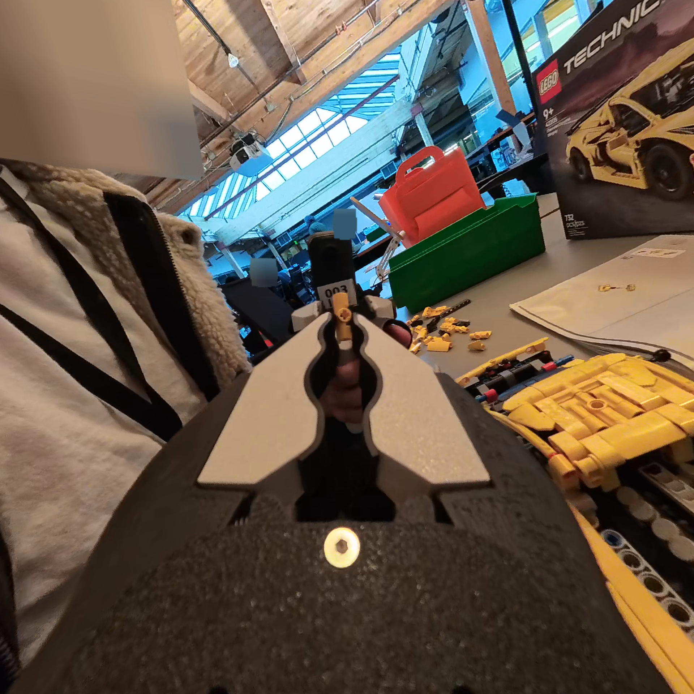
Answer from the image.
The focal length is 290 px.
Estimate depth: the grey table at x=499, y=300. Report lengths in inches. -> 17.9 in or so.
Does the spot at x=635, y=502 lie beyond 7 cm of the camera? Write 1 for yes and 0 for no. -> 1
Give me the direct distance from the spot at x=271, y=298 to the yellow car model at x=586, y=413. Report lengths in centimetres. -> Best guess: 144.6 cm.
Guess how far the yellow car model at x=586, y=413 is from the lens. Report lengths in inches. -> Somewhere near 5.5 in.
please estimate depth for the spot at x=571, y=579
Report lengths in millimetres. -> 49 mm or so.
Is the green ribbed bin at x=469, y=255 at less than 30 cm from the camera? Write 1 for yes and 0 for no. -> 0
